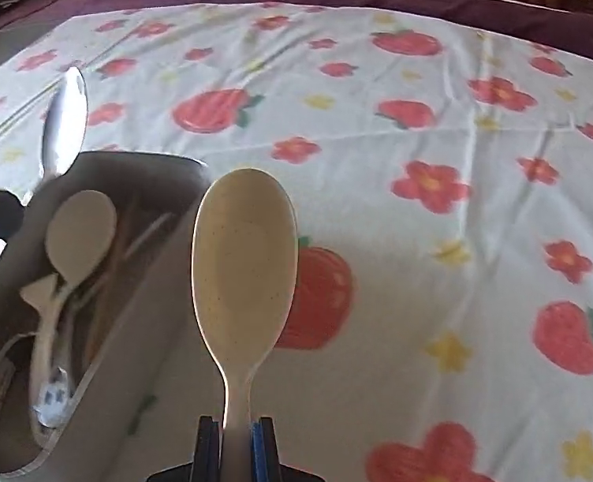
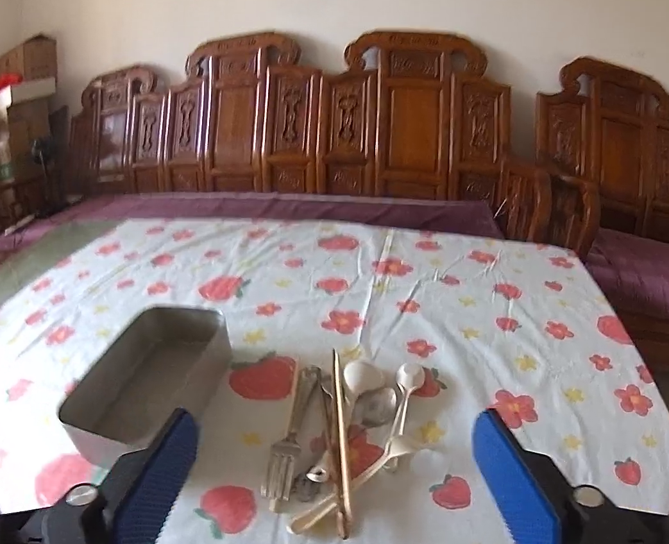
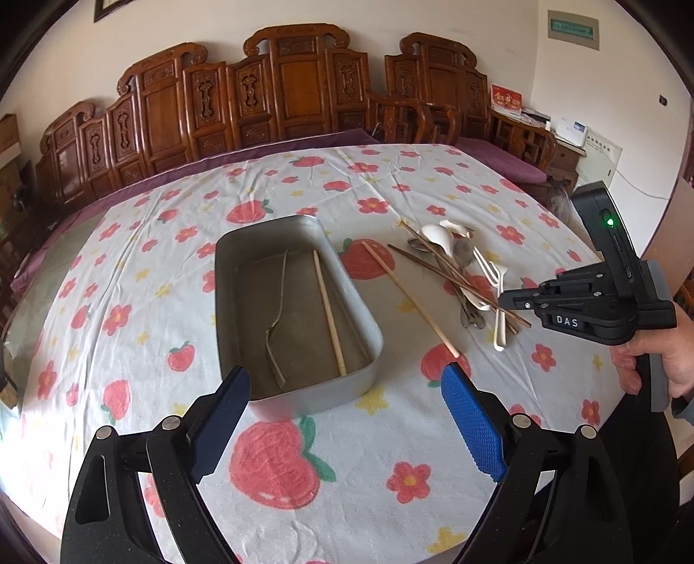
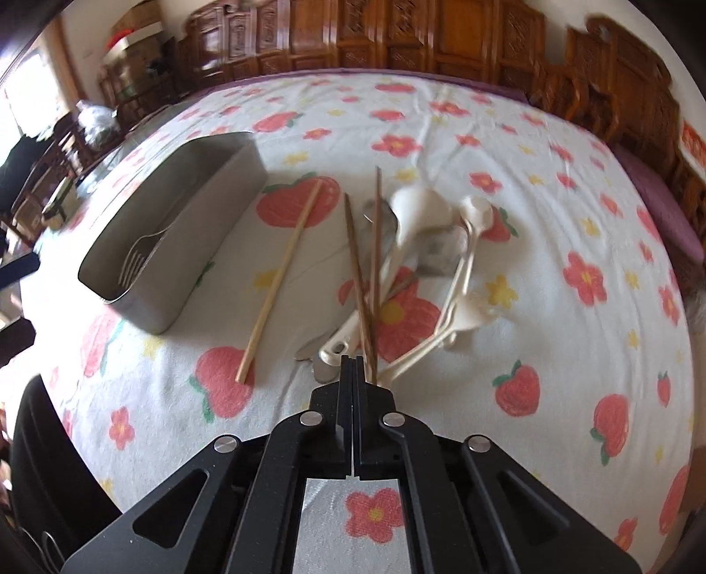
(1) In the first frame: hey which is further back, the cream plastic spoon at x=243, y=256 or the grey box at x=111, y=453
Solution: grey box
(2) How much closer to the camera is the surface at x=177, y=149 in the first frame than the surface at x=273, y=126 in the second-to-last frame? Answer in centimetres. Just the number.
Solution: 67.1
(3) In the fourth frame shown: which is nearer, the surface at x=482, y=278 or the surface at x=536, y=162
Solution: surface at x=482, y=278
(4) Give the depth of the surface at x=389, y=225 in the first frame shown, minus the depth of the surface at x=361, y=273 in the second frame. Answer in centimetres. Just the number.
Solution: -32.8
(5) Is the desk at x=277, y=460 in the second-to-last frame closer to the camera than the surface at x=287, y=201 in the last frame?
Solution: Yes.
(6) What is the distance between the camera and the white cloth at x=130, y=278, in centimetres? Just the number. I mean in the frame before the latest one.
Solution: 31.5
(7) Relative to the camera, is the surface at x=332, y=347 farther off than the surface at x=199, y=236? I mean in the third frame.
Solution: No.
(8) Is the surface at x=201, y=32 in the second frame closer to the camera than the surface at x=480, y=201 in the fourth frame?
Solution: No.
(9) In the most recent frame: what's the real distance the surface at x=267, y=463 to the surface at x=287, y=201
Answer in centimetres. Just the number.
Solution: 22.6
